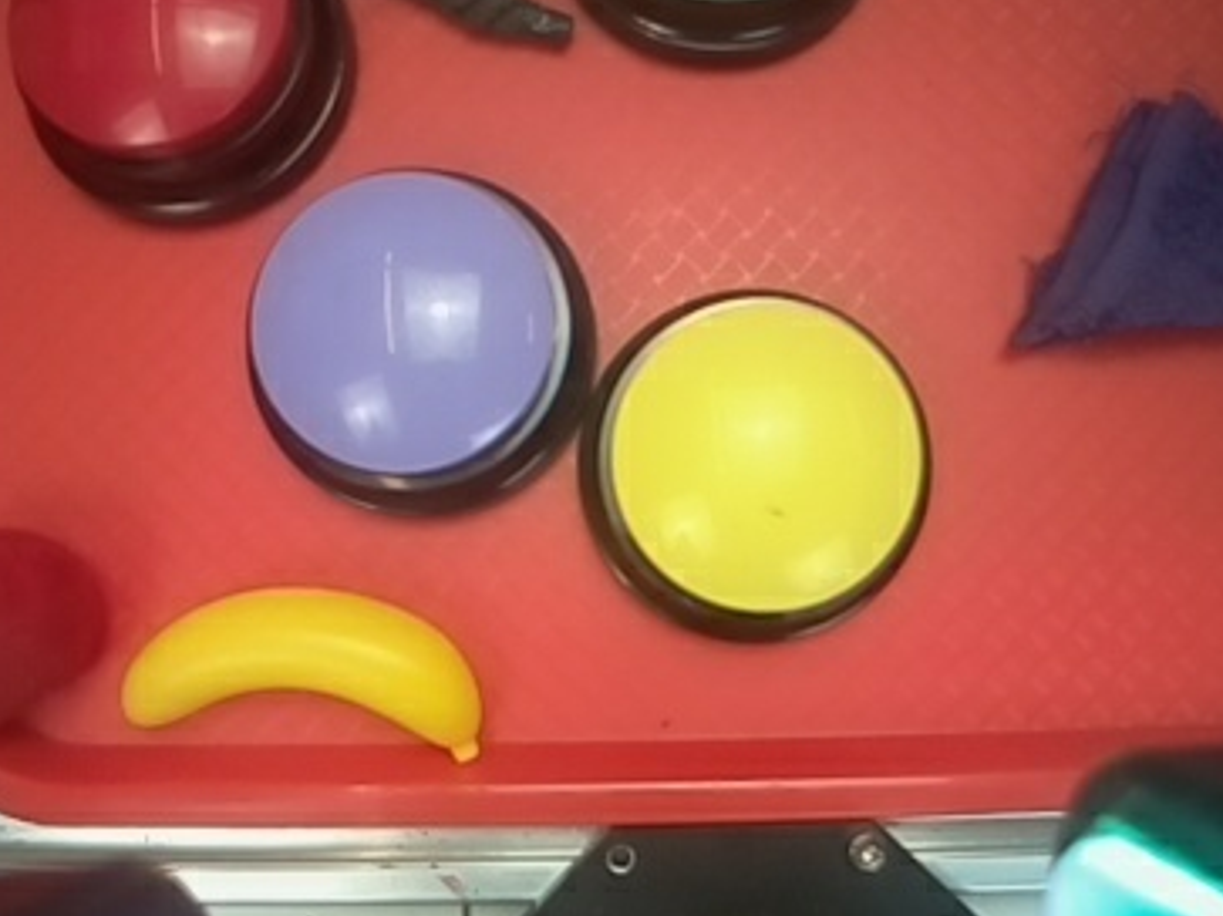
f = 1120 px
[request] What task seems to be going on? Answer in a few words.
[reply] Possibly pressing buttons or moving objects
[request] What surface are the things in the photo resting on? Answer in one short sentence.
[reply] They are resting on a red tray with a textured surface.
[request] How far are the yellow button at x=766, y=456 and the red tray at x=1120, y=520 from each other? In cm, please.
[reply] about 10.1 cm
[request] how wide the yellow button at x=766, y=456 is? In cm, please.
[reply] about 7.8 cm
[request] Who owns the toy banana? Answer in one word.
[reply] Unknown
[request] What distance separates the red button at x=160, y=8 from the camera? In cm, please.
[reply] about 25.2 cm
